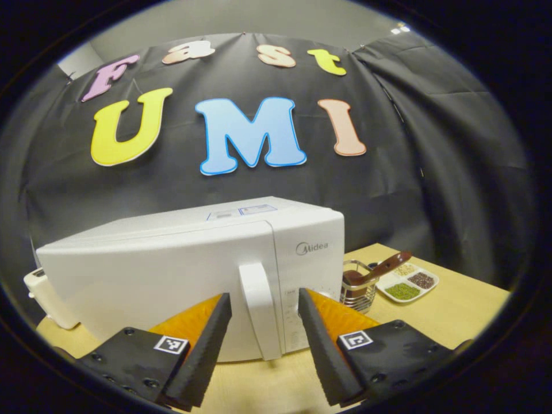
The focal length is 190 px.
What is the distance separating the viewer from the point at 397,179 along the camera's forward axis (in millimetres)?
731

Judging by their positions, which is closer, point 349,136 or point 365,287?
point 365,287

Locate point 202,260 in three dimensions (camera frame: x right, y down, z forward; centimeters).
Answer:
(-6.2, 5.2, 14.2)

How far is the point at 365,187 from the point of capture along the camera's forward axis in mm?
684

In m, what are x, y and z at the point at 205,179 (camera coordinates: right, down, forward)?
(-0.217, -0.099, 0.534)

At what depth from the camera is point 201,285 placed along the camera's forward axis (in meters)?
0.144

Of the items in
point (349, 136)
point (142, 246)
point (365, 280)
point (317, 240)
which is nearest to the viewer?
point (142, 246)

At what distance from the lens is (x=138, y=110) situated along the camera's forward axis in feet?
1.435

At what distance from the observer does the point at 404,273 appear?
0.388m

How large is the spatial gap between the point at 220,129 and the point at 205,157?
0.120m

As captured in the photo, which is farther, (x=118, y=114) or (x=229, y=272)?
(x=118, y=114)

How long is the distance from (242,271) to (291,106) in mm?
703

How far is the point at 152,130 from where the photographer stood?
0.457 m

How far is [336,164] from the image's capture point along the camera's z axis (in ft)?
2.157

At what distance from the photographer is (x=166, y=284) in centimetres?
13.5

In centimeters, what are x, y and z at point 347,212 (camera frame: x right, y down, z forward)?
(26.9, 2.2, 65.8)

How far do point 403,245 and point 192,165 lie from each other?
0.974 m

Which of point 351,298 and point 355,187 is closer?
point 351,298

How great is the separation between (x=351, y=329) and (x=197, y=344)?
0.267 ft

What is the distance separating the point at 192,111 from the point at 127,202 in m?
0.411

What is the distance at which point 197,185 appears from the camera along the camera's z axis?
52.7cm

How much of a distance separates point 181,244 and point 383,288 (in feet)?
1.468

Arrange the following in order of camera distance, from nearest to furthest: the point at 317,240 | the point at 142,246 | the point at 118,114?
the point at 142,246
the point at 317,240
the point at 118,114
